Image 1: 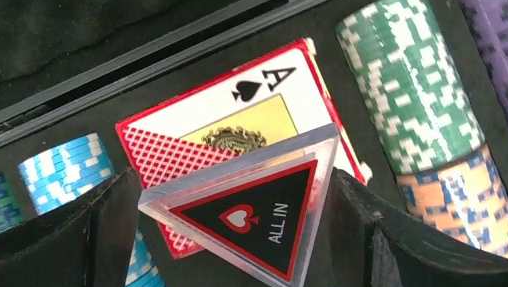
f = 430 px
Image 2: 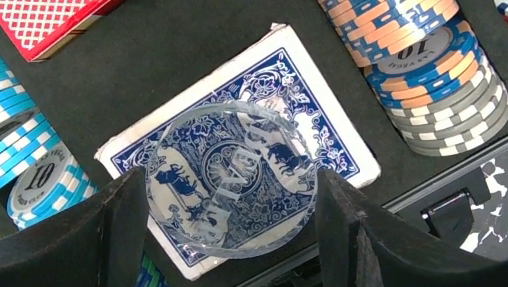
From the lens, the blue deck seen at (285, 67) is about 15.3 cm away.
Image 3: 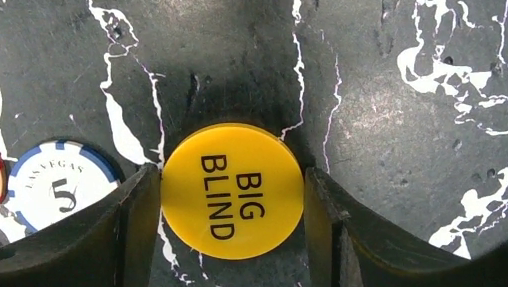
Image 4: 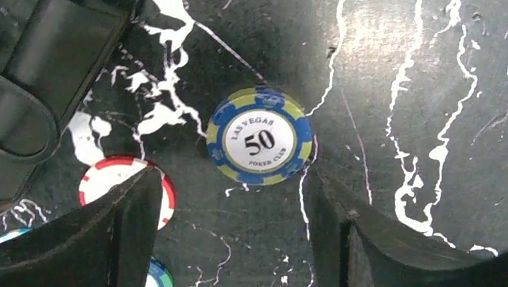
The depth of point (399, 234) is 8.8 cm.
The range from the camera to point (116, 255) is 10.3 cm.
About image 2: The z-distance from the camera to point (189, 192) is 16.8 cm.
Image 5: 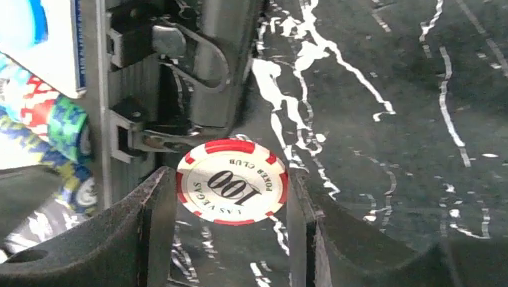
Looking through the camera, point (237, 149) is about 14.1 cm away.
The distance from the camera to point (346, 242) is 8.3 cm.
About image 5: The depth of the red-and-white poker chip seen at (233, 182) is 15.0 cm.
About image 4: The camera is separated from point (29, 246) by 8.1 cm.
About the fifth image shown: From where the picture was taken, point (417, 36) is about 17.3 cm away.
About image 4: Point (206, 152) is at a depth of 17.5 cm.
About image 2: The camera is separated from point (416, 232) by 9.1 cm.
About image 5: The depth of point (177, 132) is 24.5 cm.
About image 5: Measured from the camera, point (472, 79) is 16.9 cm away.
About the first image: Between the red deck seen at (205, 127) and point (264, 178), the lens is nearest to point (264, 178).
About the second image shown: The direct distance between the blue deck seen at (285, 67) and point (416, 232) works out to 8.1 cm.
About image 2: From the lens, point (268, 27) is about 15.6 cm away.
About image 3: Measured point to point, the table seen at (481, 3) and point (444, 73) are 2.4 cm apart.
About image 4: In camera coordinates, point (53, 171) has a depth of 17.9 cm.
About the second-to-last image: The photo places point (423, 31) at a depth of 15.0 cm.
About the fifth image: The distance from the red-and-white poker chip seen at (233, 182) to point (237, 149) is 1.5 cm.
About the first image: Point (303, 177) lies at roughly 13.6 cm from the camera.
